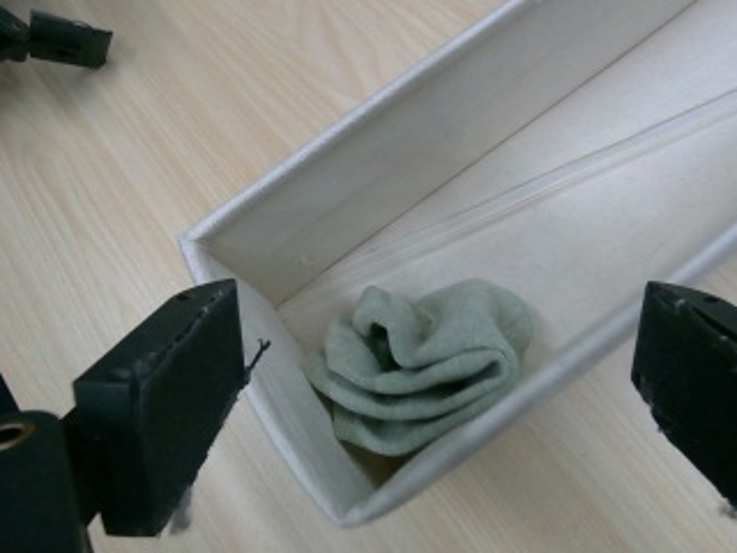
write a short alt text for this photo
green cloth in a pale box between dark gripper fingers
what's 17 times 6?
it's 102
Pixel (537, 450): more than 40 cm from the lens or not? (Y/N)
N
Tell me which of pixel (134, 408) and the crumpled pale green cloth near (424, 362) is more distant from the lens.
crumpled pale green cloth near (424, 362)
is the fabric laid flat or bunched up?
it's bunched up in a loose, crumpled heap.
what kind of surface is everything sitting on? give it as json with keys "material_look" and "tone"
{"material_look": "wood grain", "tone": "light"}
